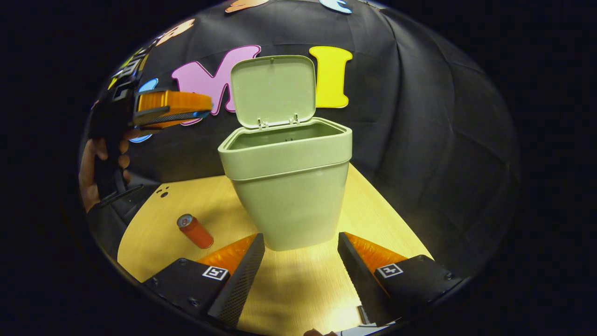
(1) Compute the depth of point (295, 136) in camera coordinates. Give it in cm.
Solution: 36.2 cm
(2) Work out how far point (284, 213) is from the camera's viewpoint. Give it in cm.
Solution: 23.2 cm
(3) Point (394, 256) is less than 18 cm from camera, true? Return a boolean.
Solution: true
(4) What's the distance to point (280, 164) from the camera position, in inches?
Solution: 7.1 in
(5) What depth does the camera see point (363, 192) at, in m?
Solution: 0.484 m
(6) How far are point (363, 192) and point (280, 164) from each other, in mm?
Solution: 402 mm
